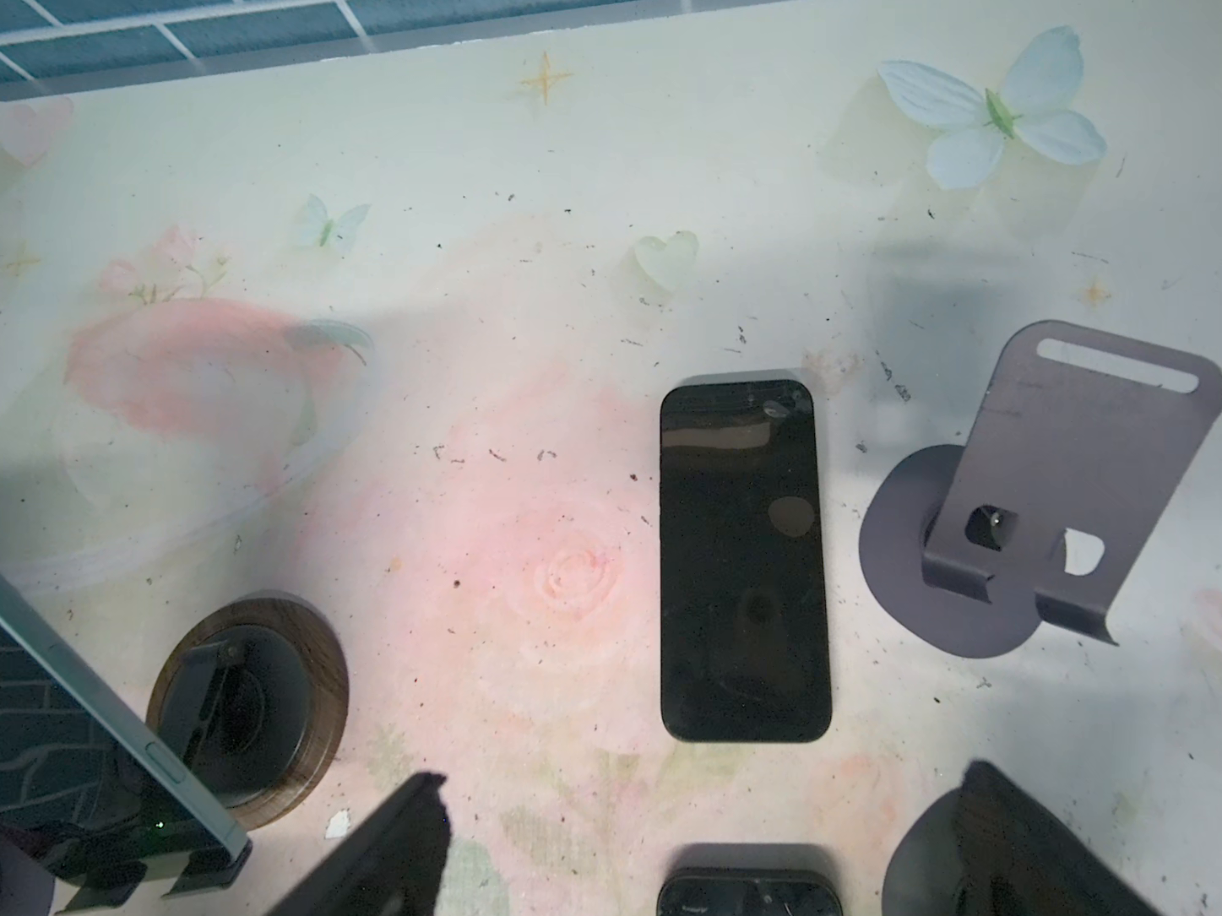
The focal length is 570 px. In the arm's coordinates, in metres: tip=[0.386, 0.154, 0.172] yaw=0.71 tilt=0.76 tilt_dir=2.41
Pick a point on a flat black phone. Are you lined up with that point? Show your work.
Flat black phone: pixel (748, 905)
Going straight down, the gripper lands at: (731, 706)
Gap right in the image ≈ 0.005 m
Gap up in the image ≈ -0.068 m
Image right, in the arm's axes = (cos(yaw), sin(yaw)) = (cos(0.71), sin(0.71)) = (0.758, 0.652)
Image up, in the arm's axes = (-sin(yaw), cos(yaw)) = (-0.652, 0.758)
Move = gap right * image right + gap up * image up = 0.005 * (0.758, 0.652) + (-0.068) * (-0.652, 0.758) = (0.048, -0.048) m
Goal = tip + move = (0.386, 0.154) + (0.048, -0.048) = (0.434, 0.106) m
Distance to move = sqrt(0.048^2 + (-0.048)^2) = 0.068 m
Lined up (within 0.02 m)? 0.068 >= 0.02, so no
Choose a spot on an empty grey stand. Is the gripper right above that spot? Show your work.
Empty grey stand: pixel (1044, 504)
Going straight down, the gripper lands at: (731, 706)
Gap right in the image ≈ 0.105 m
Gap up in the image ≈ 0.062 m
Image right, in the arm's axes = (cos(yaw), sin(yaw)) = (cos(0.71), sin(0.71)) = (0.758, 0.652)
Image up, in the arm's axes = (-sin(yaw), cos(yaw)) = (-0.652, 0.758)
Move = gap right * image right + gap up * image up = 0.105 * (0.758, 0.652) + 0.062 * (-0.652, 0.758) = (0.039, 0.115) m
Goal = tip + move = (0.386, 0.154) + (0.039, 0.115) = (0.425, 0.269) m
Distance to move = sqrt(0.039^2 + 0.115^2) = 0.121 m
Lined up (within 0.02 m)? 0.121 >= 0.02, so no
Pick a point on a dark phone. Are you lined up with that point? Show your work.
Dark phone: pixel (18, 677)
Going straight down, the gripper lands at: (731, 706)
Gap right in the image ≈ -0.200 m
Gap up in the image ≈ 0.016 m
Image right, in the arm's axes = (cos(yaw), sin(yaw)) = (cos(0.71), sin(0.71)) = (0.758, 0.652)
Image up, in the arm's axes = (-sin(yaw), cos(yaw)) = (-0.652, 0.758)
Move = gap right * image right + gap up * image up = -0.200 * (0.758, 0.652) + 0.016 * (-0.652, 0.758) = (-0.162, -0.118) m
Goal = tip + move = (0.386, 0.154) + (-0.162, -0.118) = (0.224, 0.036) m
Distance to move = sqrt((-0.162)^2 + (-0.118)^2) = 0.200 m
Lined up (within 0.02 m)? 0.200 >= 0.02, so no
